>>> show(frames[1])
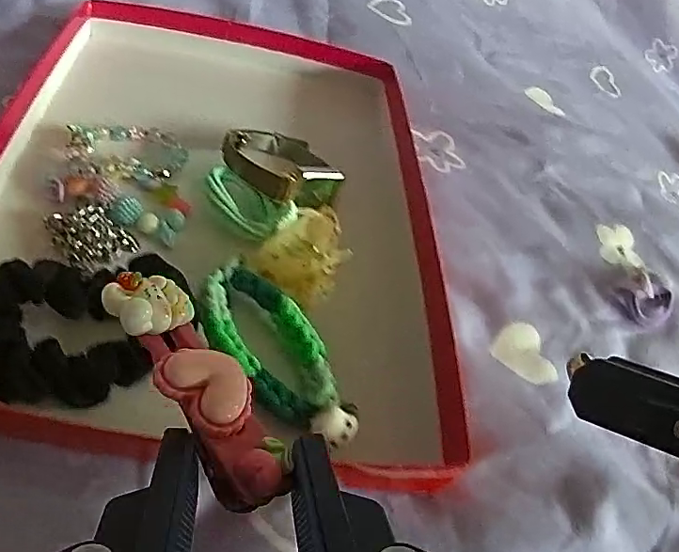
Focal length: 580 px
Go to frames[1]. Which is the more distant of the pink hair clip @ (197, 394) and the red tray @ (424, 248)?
the red tray
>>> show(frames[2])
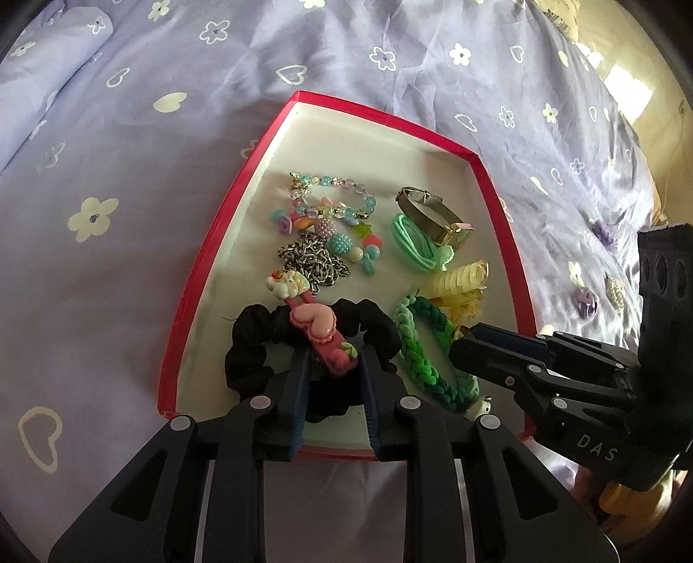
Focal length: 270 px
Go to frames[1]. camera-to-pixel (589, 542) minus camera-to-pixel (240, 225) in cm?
-5.4 cm
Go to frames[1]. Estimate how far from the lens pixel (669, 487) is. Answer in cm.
24.2 cm
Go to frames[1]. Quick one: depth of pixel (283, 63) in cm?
37.7 cm
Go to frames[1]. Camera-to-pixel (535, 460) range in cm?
23.3 cm
